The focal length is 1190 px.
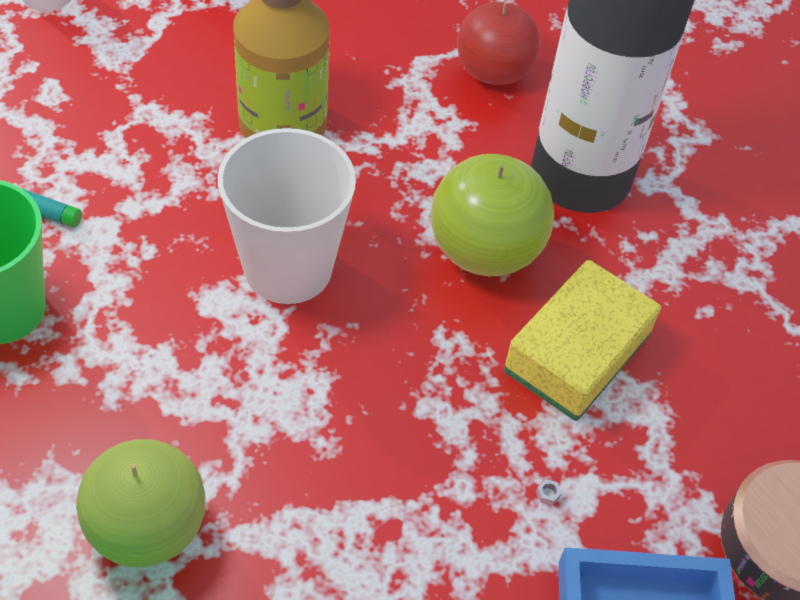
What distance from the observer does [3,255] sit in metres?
0.778

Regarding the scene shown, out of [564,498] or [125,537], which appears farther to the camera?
[564,498]

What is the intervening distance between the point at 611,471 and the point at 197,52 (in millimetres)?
460

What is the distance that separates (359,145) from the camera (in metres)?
0.889

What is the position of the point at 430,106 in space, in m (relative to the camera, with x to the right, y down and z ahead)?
(0.023, -0.149, 0.918)

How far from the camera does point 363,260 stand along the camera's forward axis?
82.5 cm

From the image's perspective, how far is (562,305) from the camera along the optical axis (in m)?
0.770

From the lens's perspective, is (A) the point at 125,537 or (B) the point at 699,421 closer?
(A) the point at 125,537

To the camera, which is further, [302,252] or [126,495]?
[302,252]

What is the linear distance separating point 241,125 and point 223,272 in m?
0.131

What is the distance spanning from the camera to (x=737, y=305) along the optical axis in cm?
82.4

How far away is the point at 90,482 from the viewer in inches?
25.60

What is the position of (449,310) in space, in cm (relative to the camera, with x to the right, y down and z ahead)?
(3.3, 0.7, 80.5)

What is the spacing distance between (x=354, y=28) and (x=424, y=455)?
15.40 inches

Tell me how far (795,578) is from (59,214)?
0.523 m

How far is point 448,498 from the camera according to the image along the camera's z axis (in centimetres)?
72.3

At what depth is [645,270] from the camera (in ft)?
2.746

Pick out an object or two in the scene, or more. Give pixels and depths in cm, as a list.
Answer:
- cup (287, 197): 80.5 cm
